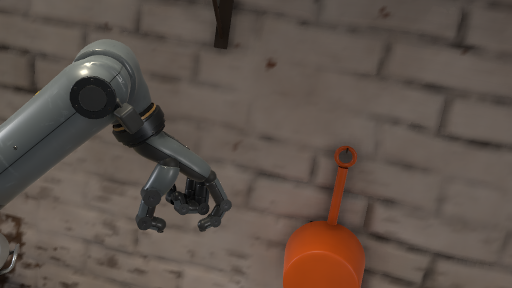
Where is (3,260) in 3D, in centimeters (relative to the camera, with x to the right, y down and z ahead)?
(-47.1, 21.7, 81.1)

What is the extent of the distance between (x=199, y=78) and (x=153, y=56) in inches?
3.94

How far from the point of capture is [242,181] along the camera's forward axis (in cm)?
83.7

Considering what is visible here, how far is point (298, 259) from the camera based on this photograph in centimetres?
72.6

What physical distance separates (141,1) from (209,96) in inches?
8.65

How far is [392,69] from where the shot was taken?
2.437 feet

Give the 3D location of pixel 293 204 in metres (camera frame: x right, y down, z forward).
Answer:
(0.071, 0.115, 0.826)

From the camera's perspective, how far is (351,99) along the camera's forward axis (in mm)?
766

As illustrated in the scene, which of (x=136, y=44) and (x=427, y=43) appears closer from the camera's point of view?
(x=427, y=43)

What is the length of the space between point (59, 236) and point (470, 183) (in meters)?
0.84

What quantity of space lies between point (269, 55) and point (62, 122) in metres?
0.43

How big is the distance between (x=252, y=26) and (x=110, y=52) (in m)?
0.37

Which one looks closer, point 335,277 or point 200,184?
point 200,184

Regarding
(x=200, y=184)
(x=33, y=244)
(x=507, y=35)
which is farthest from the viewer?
(x=33, y=244)

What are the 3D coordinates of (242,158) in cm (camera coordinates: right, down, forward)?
(-2.6, 2.8, 83.1)

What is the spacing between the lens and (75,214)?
36.59 inches

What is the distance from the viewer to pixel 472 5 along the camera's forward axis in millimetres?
700

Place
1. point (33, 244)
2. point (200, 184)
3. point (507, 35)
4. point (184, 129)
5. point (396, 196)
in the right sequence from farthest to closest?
1. point (33, 244)
2. point (184, 129)
3. point (396, 196)
4. point (507, 35)
5. point (200, 184)

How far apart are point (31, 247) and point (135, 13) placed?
571 mm

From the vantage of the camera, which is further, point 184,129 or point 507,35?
point 184,129

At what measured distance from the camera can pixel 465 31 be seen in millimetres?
710

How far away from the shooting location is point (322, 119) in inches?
30.84

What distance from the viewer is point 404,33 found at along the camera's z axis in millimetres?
736
